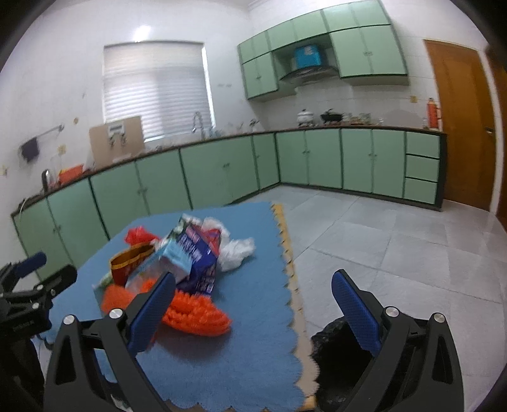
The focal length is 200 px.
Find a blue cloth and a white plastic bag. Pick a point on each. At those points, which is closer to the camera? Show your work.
Blue cloth: pixel (247, 369), depth: about 16.1 cm
White plastic bag: pixel (233, 252), depth: about 32.7 cm
Comparison: 16.1 < 32.7
Closer to the camera: blue cloth
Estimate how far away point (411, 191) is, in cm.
147.5
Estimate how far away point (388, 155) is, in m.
1.535
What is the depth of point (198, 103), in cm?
217.4
